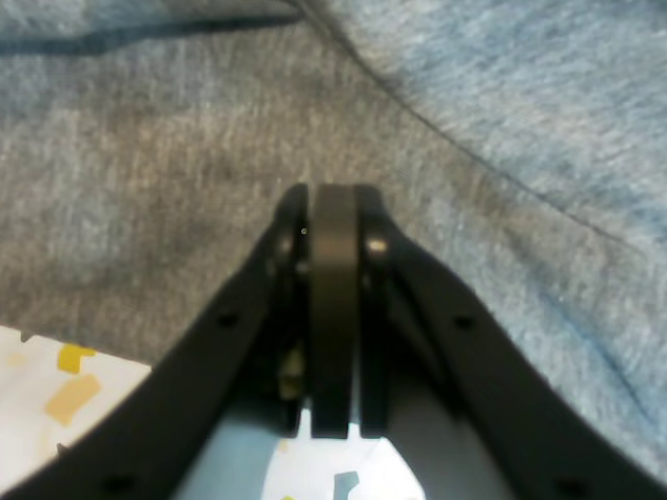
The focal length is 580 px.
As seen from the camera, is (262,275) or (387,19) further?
(387,19)

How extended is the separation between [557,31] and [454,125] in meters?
0.032

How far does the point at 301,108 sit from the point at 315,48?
0.015 metres

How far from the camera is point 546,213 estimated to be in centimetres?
14.6

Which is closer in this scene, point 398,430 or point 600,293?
point 398,430

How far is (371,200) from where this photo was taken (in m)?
0.106

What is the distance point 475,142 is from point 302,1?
0.175ft

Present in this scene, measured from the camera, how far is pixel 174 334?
0.494 ft

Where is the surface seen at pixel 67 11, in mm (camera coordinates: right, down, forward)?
(-63, -56, 140)

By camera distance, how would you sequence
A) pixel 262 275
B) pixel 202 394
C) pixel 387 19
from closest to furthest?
pixel 202 394, pixel 262 275, pixel 387 19

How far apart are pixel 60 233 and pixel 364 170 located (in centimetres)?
7.7

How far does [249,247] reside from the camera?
14.9cm

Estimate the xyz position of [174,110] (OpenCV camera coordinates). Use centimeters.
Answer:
(-3.9, -3.4, 14.6)

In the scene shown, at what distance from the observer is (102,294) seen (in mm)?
147

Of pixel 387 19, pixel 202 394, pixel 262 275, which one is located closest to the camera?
pixel 202 394

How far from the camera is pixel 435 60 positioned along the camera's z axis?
140 millimetres

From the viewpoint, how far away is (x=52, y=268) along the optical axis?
0.145 m

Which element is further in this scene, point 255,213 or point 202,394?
point 255,213

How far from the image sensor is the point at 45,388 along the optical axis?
0.521 ft

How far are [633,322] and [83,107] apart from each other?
14.8 cm

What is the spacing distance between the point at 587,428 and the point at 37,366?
0.478 feet

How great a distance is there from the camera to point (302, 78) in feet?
0.475

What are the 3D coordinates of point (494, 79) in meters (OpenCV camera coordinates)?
(0.040, -0.042, 0.143)
